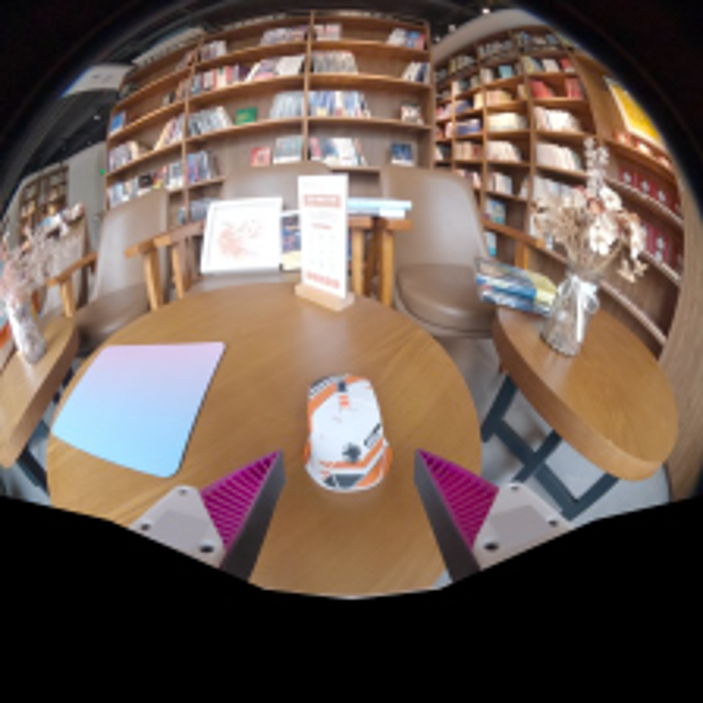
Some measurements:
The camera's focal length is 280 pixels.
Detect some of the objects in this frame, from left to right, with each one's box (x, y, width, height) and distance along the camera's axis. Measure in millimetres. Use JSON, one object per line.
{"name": "brown leather chair", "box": [173, 160, 157, 135], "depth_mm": 858}
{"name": "white framed picture", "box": [201, 198, 81, 75], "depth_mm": 859}
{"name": "book", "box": [251, 148, 22, 18], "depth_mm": 1545}
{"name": "book", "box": [282, 210, 19, 60], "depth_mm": 878}
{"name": "white sign stand", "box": [295, 176, 60, 135], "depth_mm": 368}
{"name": "brown leather chair", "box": [380, 166, 116, 170], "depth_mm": 1000}
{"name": "book", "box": [389, 141, 25, 25], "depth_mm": 1545}
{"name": "book", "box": [474, 257, 81, 51], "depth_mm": 475}
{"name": "book", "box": [477, 286, 75, 31], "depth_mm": 486}
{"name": "glass vase", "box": [540, 264, 63, 91], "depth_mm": 307}

